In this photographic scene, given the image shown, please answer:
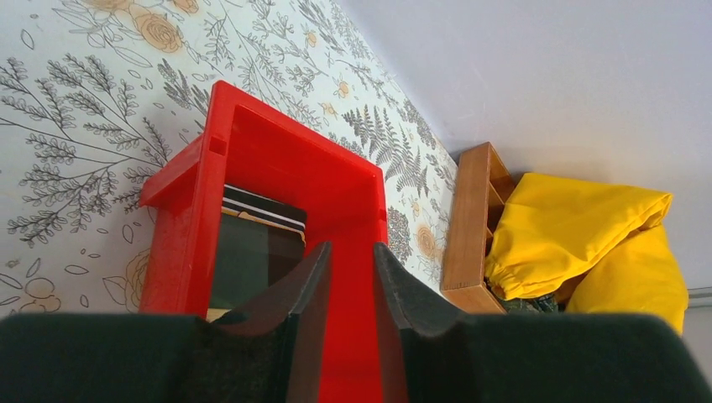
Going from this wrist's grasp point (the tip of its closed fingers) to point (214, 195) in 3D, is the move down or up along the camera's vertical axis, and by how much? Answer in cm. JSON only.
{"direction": "up", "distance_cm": 2.3}

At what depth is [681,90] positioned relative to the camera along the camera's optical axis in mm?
410

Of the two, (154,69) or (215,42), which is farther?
(215,42)

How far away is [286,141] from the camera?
0.192 m

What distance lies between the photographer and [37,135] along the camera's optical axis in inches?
6.64

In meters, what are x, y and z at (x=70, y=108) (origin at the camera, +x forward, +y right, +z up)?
(0.182, -0.147, 0.049)

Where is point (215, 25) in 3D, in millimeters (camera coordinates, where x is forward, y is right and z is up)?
(270, -107, 135)

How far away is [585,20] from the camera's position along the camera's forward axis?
38.4 cm

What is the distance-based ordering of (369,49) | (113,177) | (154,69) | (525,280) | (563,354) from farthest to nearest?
(369,49) > (525,280) > (154,69) > (113,177) > (563,354)

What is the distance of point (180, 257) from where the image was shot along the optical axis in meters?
0.137

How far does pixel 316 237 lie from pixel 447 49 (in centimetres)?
32.5

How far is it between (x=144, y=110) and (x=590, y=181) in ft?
1.911

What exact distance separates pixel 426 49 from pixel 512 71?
0.111 m

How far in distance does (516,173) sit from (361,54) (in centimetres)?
31.6

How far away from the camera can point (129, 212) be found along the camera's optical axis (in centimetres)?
18.9

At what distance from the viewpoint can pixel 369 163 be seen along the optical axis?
0.230 meters

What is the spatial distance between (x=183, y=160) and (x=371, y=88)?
298mm

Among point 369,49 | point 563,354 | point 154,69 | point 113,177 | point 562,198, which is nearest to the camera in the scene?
point 563,354

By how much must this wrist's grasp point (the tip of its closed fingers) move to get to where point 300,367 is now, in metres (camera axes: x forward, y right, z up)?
(-0.074, -0.010, -0.015)

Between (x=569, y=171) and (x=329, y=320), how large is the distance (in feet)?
1.571

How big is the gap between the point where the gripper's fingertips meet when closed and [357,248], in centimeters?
7.6

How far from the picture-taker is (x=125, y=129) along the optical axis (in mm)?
200

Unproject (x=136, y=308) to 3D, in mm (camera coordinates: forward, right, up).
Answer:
(179, -111, -52)

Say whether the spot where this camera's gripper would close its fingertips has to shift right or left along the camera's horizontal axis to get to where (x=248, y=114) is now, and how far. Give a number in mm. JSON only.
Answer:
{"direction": "left", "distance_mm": 49}

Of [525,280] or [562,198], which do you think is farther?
[562,198]

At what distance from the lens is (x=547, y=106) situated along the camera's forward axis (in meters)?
0.471

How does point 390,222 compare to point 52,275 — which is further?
point 390,222
